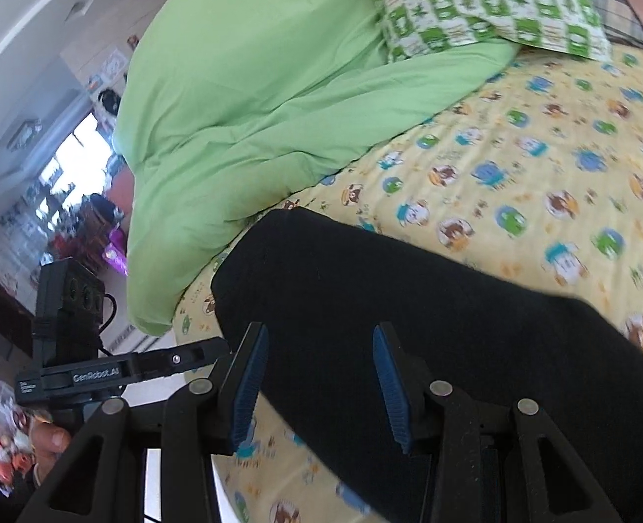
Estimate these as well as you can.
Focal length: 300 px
Work out how far the black pants located at (446, 335) is from the camera's viewpoint. A rough figure will do. Write numbers in words. Sixteen centimetres
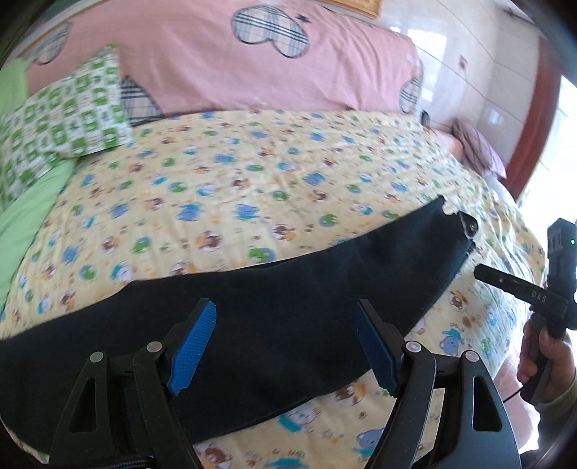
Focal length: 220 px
Work out how far the yellow cartoon-print sheet located at (234, 173) is from the camera's viewpoint. A rough figure will do. Write numbers in words. Thirty-three centimetres
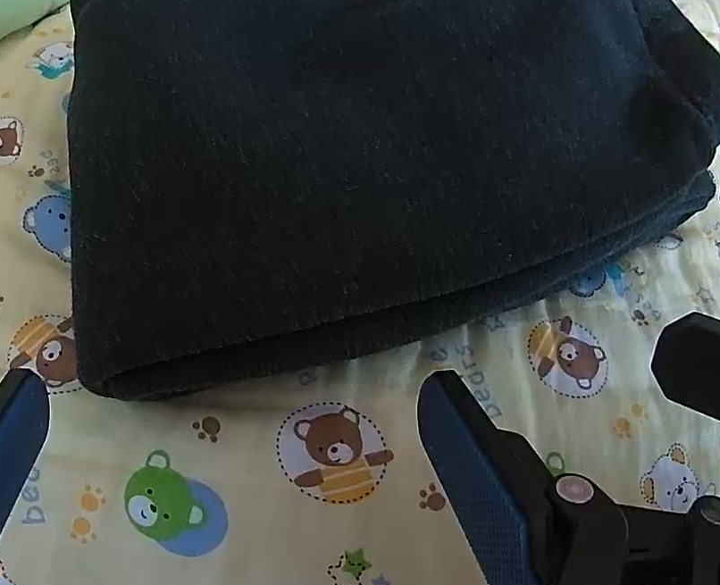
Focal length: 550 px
Work out how far the dark pants located at (352, 172) is from the camera's viewpoint. A rough figure will do. Write numbers in words. Fourteen centimetres
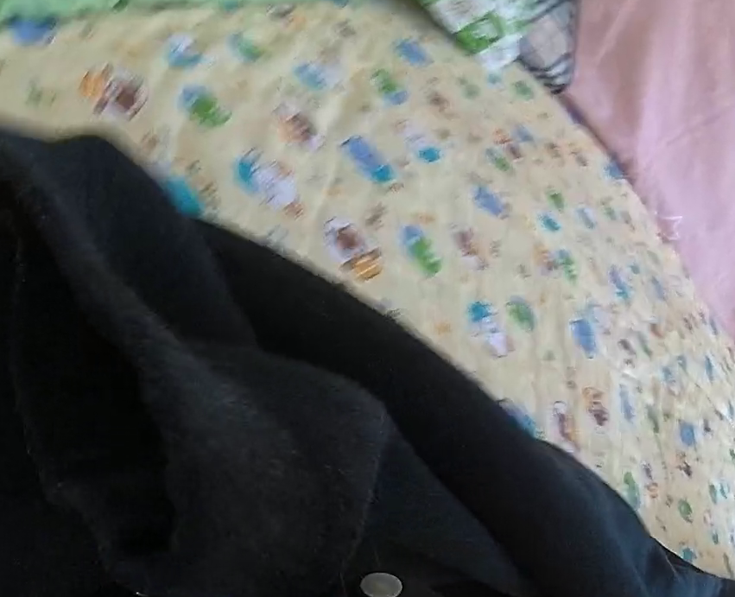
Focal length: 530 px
Work out how far pixel (34, 569) is from the camera's viewpoint. A rough figure will do. Write numbers in words. Nine centimetres
